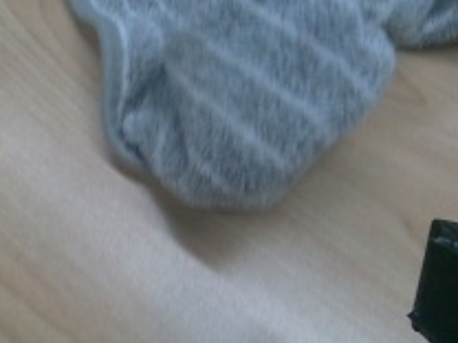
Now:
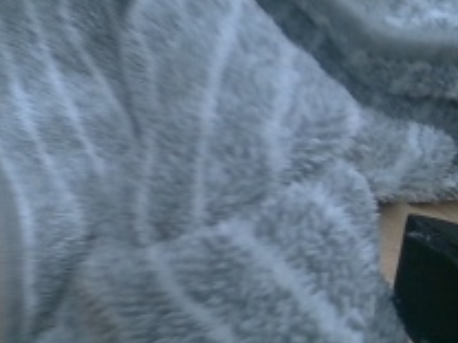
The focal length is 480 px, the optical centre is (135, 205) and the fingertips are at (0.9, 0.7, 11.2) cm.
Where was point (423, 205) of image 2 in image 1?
[412, 51]
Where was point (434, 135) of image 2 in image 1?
out of view
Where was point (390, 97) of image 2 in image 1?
out of view
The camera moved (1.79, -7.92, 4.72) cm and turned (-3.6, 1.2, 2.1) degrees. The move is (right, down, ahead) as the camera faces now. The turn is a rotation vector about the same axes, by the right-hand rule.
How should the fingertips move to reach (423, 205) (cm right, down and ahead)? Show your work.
In image 1: (412, 51)
Lens distortion: small
Corrected for the turn = (412, 51) rotated by (3.6, -1.2, -2.1) degrees = (399, 9)
Disparity in y = 9 - 205 = -196 px
Pixels from centre = 9 - 205 = -196 px
Depth = (focal length * move down - pixels from centre * move ahead) / disparity = (480 * (-7.92) - (-196) * 4.72) / (-196) = (-3801.6 - (-925.12)) / (-196) = -2876.48 / (-196) = 14.7 cm
Right of the camera = (x - centre x) * depth / focal length = (423 - 135) * 14.7 / 480 = 8.8 cm
Down from the camera = (y - centre y) * depth / focal length = (205 - 205) * 14.7 / 480 = 0.0 cm
From the fingertips = (right, down, depth) - fingertips = (8.8, 0.0, 14.7) - (0.9, 0.7, 11.2) = (7.9, -0.7, 3.5) cm
Would the fingertips close on that exact spot? no
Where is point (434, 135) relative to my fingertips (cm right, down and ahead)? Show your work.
In image 1: out of view, so can't triangulate
Depth: about 13.4 cm
Right of the camera = (x - centre x) * depth / focal length = (434 - 135) * 13.4 / 480 = 8.3 cm
Down from the camera = (y - centre y) * depth / focal length = (135 - 205) * 13.4 / 480 = -2.0 cm
From the fingertips = (right, down, depth) - fingertips = (8.3, -2.0, 13.4) - (0.9, 0.7, 11.2) = (7.4, -2.7, 2.2) cm
Would the fingertips close on that exact spot? no
